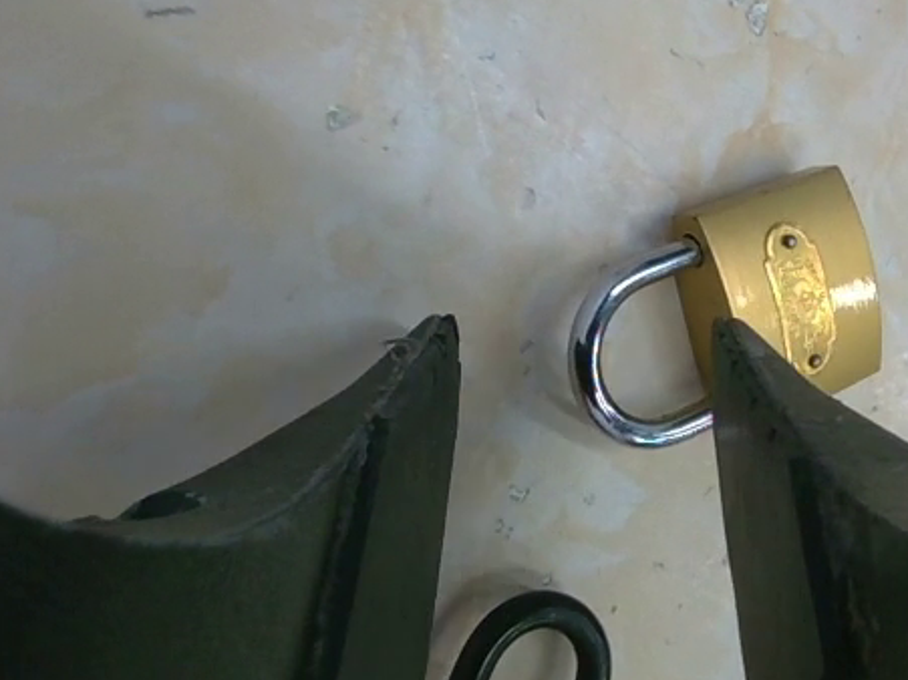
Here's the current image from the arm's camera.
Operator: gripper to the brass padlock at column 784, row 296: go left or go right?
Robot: In the photo, the brass padlock at column 784, row 296 is found to the right of the gripper.
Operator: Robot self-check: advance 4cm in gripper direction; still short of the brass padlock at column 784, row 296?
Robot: no
